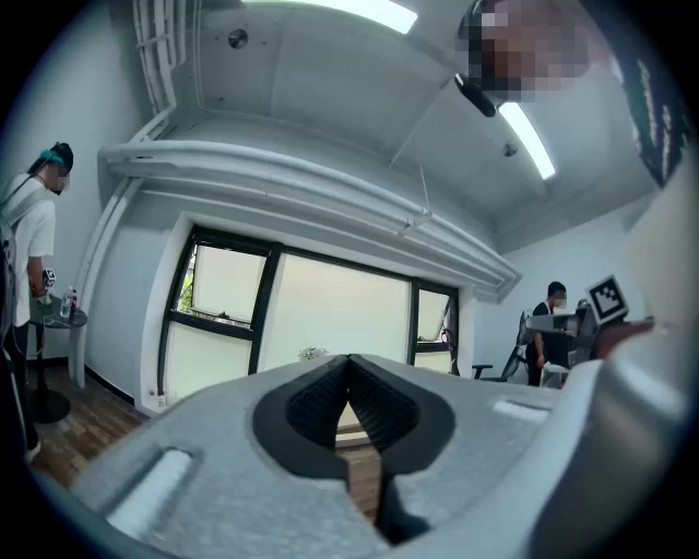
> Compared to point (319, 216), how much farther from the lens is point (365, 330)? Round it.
0.3 m
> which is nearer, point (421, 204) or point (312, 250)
point (312, 250)
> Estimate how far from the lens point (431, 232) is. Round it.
1.5 m
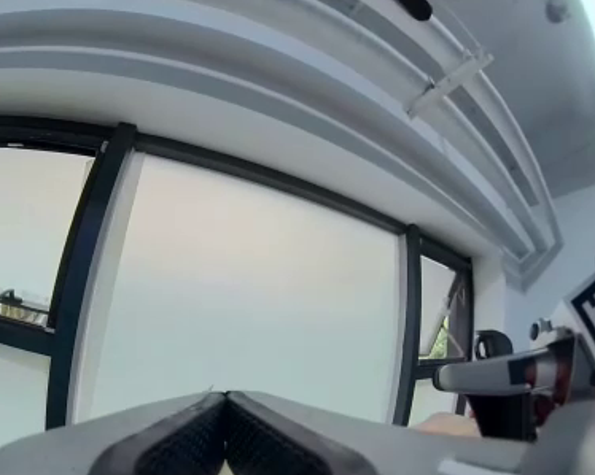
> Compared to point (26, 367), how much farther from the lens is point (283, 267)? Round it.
0.7 m
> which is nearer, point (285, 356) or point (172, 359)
point (172, 359)
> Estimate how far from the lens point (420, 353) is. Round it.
1.5 m
